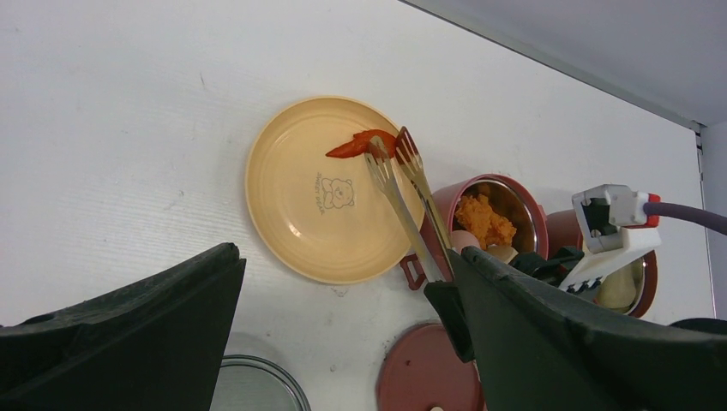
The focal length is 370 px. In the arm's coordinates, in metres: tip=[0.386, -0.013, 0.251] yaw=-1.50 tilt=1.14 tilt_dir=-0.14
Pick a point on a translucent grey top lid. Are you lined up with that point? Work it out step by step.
Translucent grey top lid: at (255, 387)
Where the gripper would land if lowered straight down: (256, 272)
Error right in the picture ≈ 0.004 m
Error up in the picture ≈ -0.103 m
Picture right, in the arm's axes = (cos(yaw), sin(yaw)) = (cos(-1.50), sin(-1.50)) = (0.071, -0.997)
Picture up, in the arm's axes = (-sin(yaw), cos(yaw)) = (0.997, 0.071)
Move = error right * picture right + error up * picture up = 0.004 * (0.071, -0.997) + (-0.103) * (0.997, 0.071) = (-0.102, -0.011) m
Goal = tip + move = (0.386, -0.013) + (-0.102, -0.011) = (0.284, -0.024) m
Length of the move = sqrt((-0.102)^2 + (-0.011)^2) = 0.103 m
Lined up (within 0.02 m)? 0.103 >= 0.02, so no
